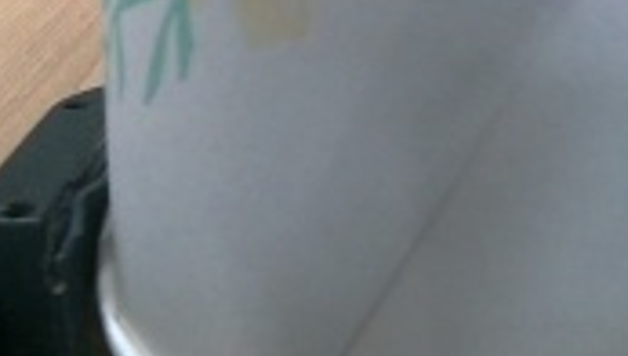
Q1. Which is the closer of the two, point 495,52 or point 92,288?
A1. point 495,52

Q2. what depth is point 74,187 at
(in inches)
A2. 3.1

Q3. Range to point 5,107 (inches)?
A3. 8.0

Q4. Kindly provide the distance between point 74,187 and point 295,118. (in inches)
A4. 1.3

Q5. Find the distance between point 295,118 and the camera. (in inches)
A5. 2.1

